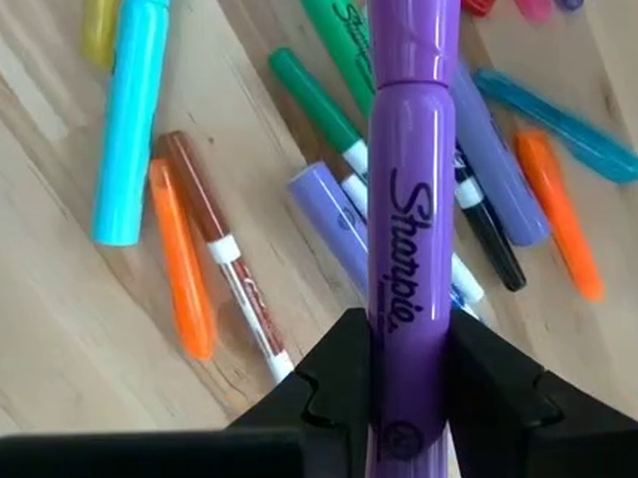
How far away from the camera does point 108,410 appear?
23.4 cm

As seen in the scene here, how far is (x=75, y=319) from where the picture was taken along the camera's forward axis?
0.222m

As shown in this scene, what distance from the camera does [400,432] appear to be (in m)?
0.085

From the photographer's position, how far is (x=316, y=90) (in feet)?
0.630

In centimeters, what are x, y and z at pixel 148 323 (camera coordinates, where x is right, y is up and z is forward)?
(-7.6, -3.8, 22.3)

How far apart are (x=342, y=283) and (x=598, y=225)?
12.2 cm

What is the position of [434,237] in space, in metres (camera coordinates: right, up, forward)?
(0.021, 0.000, 0.085)

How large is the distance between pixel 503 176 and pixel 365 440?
146 millimetres

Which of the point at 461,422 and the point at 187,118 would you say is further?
the point at 187,118

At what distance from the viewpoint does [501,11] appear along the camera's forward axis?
190 mm

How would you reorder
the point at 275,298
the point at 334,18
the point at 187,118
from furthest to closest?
the point at 275,298 → the point at 187,118 → the point at 334,18

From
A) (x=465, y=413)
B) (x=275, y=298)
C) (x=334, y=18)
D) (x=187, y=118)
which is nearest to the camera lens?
(x=465, y=413)

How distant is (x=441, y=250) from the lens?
0.086m

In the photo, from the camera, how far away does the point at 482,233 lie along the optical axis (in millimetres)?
207

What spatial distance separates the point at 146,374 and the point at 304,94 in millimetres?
146

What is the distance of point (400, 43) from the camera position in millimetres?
83

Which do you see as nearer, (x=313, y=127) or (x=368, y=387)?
(x=368, y=387)

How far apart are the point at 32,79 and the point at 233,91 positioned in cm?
7.6

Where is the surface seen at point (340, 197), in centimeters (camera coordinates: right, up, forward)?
(0.9, 1.7, 19.6)

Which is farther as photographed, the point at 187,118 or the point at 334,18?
the point at 187,118

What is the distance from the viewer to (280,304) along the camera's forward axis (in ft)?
0.727

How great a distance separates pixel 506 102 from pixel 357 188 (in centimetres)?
7.2
